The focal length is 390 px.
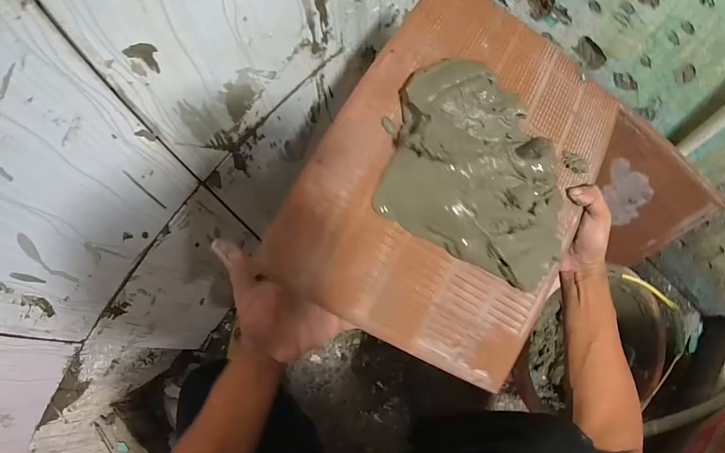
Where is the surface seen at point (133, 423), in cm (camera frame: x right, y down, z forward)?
(-45.7, 37.0, 60.3)

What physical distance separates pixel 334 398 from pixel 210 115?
1.778 feet

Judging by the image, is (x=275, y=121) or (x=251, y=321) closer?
(x=251, y=321)

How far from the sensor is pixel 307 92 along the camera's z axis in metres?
0.493

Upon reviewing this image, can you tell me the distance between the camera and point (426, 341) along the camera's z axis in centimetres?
32.1

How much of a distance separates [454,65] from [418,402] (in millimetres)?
591

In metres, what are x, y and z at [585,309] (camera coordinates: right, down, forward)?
(0.233, 0.083, 0.357)

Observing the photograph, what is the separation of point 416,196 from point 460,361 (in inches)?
5.93

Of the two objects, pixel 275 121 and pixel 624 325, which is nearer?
pixel 275 121

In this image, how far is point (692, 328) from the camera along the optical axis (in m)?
0.671

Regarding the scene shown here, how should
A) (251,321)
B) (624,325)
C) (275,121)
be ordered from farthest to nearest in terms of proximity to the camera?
(624,325) → (275,121) → (251,321)

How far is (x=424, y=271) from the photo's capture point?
1.066 ft

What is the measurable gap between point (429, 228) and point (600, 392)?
25.6 cm

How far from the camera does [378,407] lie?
0.669 metres

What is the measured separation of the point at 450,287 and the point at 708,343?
2.618 feet

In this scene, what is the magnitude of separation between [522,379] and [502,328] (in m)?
0.238

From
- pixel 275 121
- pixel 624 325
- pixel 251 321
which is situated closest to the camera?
pixel 251 321

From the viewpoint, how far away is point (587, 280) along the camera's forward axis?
0.363 meters

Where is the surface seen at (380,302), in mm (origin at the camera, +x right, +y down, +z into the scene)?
(15, 62, 318)

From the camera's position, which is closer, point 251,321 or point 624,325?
point 251,321

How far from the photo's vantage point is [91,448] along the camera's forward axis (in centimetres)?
54.7

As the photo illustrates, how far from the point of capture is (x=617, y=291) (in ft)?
1.824

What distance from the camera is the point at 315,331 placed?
0.354 meters
